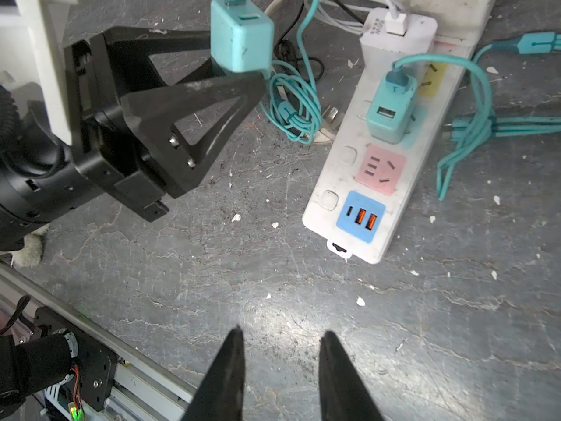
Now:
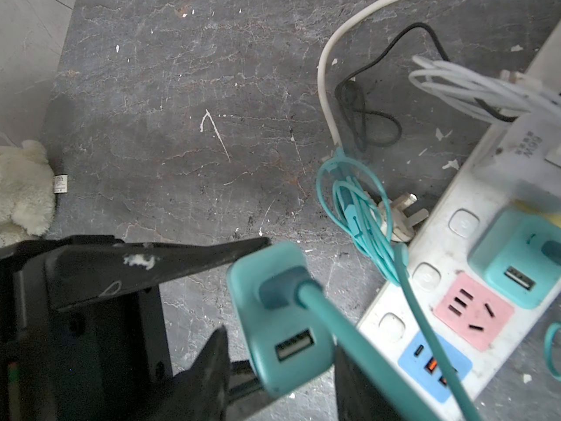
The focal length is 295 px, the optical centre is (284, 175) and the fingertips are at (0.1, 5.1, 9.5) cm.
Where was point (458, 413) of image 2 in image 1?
[381, 246]
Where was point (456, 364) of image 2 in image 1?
[375, 211]
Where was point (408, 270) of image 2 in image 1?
[335, 153]
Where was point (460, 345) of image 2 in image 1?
[375, 196]
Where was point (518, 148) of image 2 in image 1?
[372, 29]
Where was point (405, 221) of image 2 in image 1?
[331, 126]
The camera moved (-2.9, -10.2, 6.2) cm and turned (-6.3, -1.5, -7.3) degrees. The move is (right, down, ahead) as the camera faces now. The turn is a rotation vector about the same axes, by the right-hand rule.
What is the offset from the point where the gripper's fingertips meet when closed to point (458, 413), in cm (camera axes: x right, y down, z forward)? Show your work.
In image 1: (381, 246)
Lens distortion: small
Without the rotation = (381, 246) rotated by (6.3, 1.5, 7.3) degrees = (380, 225)
Parallax in y = 225 − 413 = -188 px
Pixels from centre = 225 − 175 = 50 px
Depth = (focal length × move down − pixels from centre × move ahead) / parallax = (295 × (-10.2) − 50 × 6.2) / (-188) = (-3009 − 310) / (-188) = -3319 / (-188) = 17.7 cm
Right of the camera ≈ 10.5 cm
Down from the camera ≈ 13.4 cm
From the fingertips = (right, down, depth) − fingertips = (10.5, 13.4, 17.7) − (0.1, 5.1, 9.5) = (10.4, 8.3, 8.2) cm
Would closing now pinch that exact spot? no
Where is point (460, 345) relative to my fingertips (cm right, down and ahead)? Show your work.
In image 1: (375, 196)
Lens distortion: small
Without the rotation = (375, 196) rotated by (6.3, 1.5, 7.3) degrees = (382, 176)
Parallax in y = 176 − 345 = -169 px
Pixels from centre = 176 − 175 = 1 px
Depth = (focal length × move down − pixels from centre × move ahead) / parallax = (295 × (-10.2) − 1 × 6.2) / (-169) = (-3009 − 6.2) / (-169) = -3015.2 / (-169) = 17.8 cm
Right of the camera ≈ 10.6 cm
Down from the camera ≈ 9.6 cm
From the fingertips = (right, down, depth) − fingertips = (10.6, 9.6, 17.8) − (0.1, 5.1, 9.5) = (10.5, 4.5, 8.3) cm
Would closing now pinch that exact spot? no
